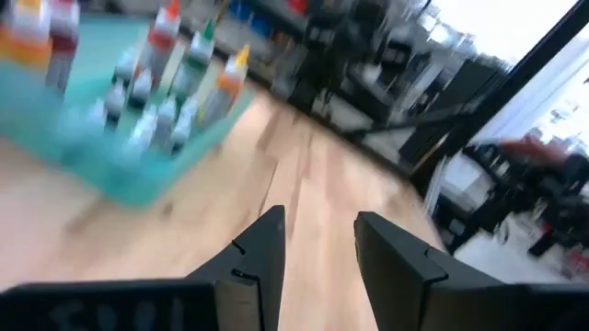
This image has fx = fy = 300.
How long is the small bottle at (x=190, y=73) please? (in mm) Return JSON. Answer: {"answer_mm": 106}
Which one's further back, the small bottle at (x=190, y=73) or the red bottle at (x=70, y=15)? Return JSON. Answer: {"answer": "small bottle"}
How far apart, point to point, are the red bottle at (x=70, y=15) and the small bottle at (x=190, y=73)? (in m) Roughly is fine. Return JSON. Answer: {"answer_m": 0.15}
